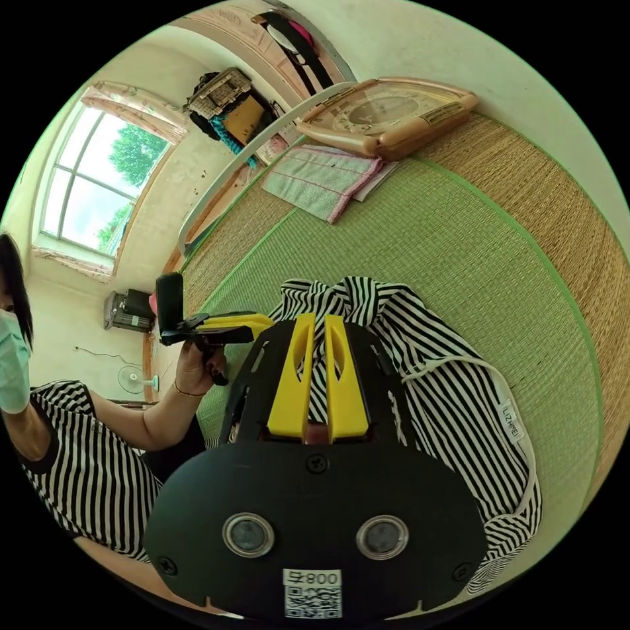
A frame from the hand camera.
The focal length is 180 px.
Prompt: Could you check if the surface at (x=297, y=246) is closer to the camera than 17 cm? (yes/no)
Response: No

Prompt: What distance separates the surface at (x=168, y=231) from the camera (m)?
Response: The surface at (x=168, y=231) sits about 2.621 m away.

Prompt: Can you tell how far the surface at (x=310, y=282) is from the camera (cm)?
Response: Around 35.0 cm.

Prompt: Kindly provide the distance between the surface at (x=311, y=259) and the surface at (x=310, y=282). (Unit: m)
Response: I get 0.068 m.

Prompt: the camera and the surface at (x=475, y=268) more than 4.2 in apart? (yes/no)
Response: Yes

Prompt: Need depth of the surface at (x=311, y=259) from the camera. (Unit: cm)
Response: Close to 38.7 cm.

